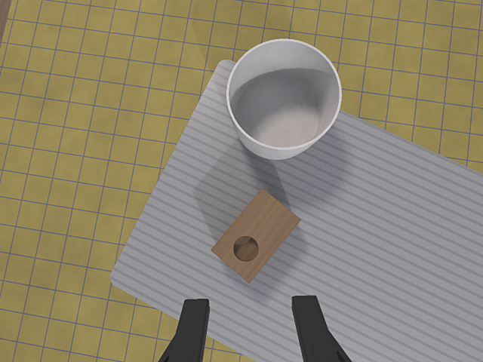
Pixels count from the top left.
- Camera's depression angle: 85°
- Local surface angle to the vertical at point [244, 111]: 90°
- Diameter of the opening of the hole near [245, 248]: 1 in
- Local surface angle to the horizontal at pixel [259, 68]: 88°
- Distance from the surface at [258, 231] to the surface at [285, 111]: 6 in
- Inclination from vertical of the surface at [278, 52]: 1°
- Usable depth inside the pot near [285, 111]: 3 in
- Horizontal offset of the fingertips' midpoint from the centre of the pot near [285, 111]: 6 in
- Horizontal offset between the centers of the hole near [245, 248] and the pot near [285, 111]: 6 in
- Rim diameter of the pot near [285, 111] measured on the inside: 4 in
